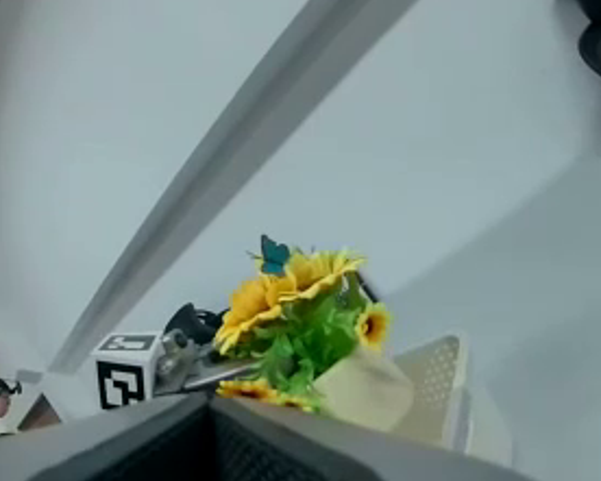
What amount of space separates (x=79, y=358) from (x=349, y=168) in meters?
2.145

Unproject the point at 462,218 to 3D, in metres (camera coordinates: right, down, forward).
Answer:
(0.439, -0.057, 0.877)

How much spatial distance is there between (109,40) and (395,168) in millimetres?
1037

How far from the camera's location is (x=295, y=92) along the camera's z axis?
929mm

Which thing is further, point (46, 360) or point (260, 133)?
point (46, 360)

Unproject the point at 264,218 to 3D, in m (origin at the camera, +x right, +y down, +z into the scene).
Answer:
(-0.117, -0.072, 1.082)

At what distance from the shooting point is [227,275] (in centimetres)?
120.7

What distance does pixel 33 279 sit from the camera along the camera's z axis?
159.4cm

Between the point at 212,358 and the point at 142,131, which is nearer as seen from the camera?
the point at 212,358

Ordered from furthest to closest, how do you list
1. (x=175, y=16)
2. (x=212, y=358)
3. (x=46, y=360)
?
(x=46, y=360)
(x=175, y=16)
(x=212, y=358)

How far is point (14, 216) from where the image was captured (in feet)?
4.875

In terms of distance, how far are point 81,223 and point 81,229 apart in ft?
0.110

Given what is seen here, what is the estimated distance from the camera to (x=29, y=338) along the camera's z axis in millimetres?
1917

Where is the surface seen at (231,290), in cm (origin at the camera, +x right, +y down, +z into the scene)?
(-25.6, 19.2, 122.0)

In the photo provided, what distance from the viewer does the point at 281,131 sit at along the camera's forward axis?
3.207 ft

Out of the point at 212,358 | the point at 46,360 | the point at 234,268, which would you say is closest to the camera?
the point at 212,358

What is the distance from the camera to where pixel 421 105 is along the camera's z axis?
83.0cm

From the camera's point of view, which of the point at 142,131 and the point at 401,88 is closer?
the point at 401,88

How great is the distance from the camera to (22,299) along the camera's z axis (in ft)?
5.755

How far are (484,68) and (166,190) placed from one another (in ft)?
3.242

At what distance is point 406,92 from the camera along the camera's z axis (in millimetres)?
832

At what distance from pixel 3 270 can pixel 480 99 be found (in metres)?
2.824

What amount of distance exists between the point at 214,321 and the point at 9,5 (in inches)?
73.07
